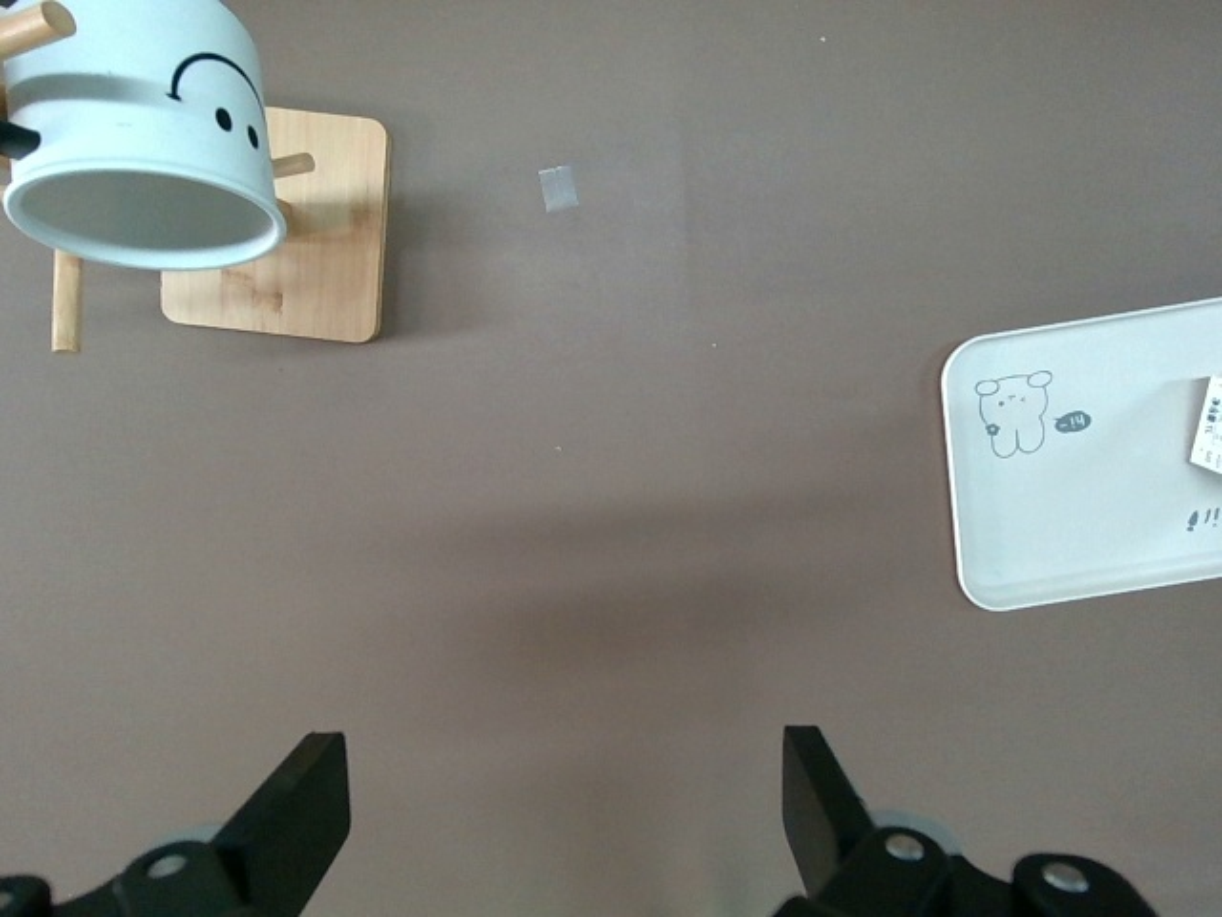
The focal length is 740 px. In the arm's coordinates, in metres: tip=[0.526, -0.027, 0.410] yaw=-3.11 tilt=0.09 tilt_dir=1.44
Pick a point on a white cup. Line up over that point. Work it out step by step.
White cup: pixel (155, 85)
Where the gripper would land: (611, 450)
Offset right in the image ~ -0.155 m
Offset up in the image ~ 0.182 m
Image right, in the arm's axes = (cos(yaw), sin(yaw)) = (cos(-3.11), sin(-3.11)) = (-1.000, -0.032)
Image up, in the arm's axes = (-sin(yaw), cos(yaw)) = (0.032, -1.000)
Move = offset right * image right + offset up * image up = -0.155 * (-1.000, -0.032) + 0.182 * (0.032, -1.000) = (0.161, -0.177) m
Goal = tip + move = (0.526, -0.027) + (0.161, -0.177) = (0.687, -0.204) m
Length of the move = sqrt(0.161**2 + (-0.177)**2) = 0.239 m
Lined up already (within 0.02 m)? 0.239 >= 0.02, so no
